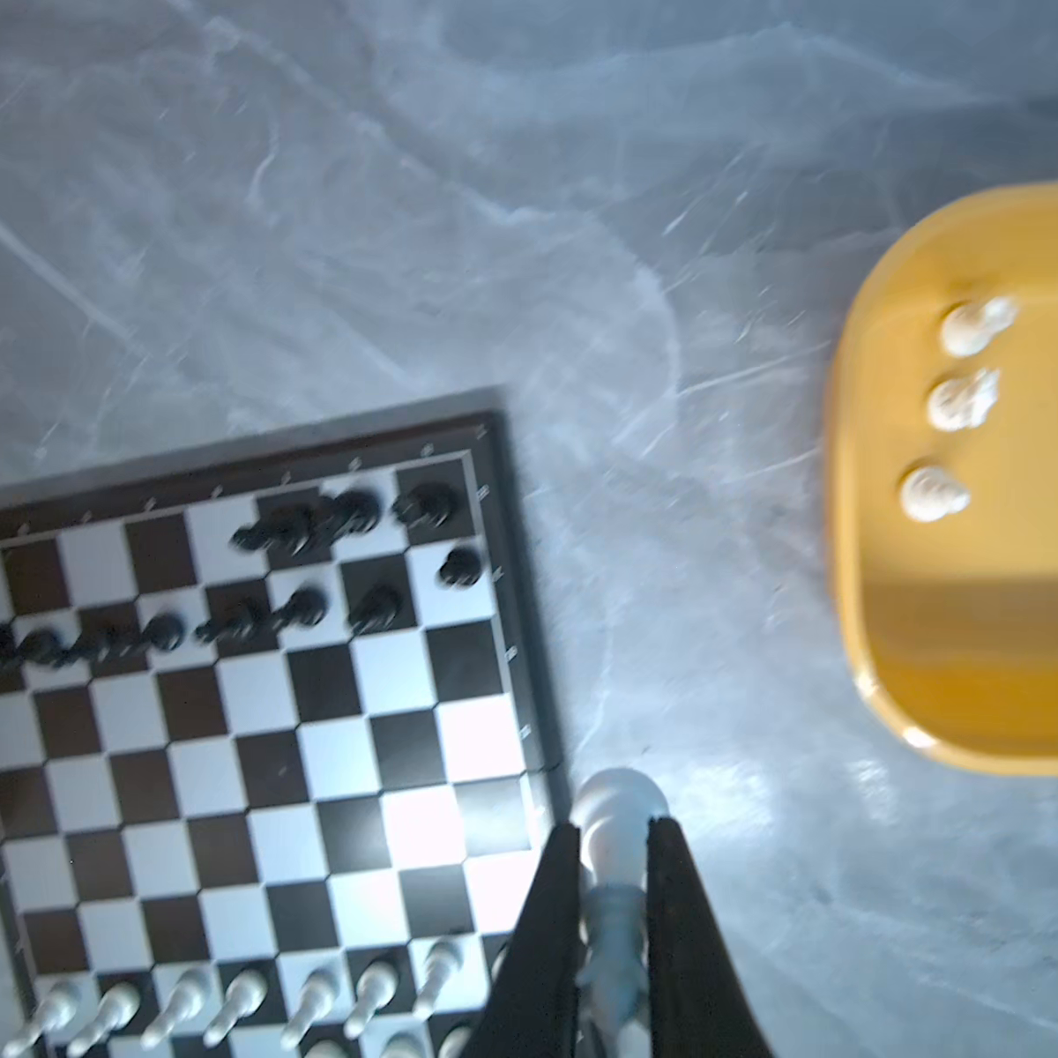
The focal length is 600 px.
To slip past the board @ x=283, y=806 without contact, should the gripper travel along the left or right part of the frame?
Answer: right
If this photo were printed on thin paper and viewed from the back against a light, which side would the board @ x=283, y=806 be on, right or left?
Answer: right
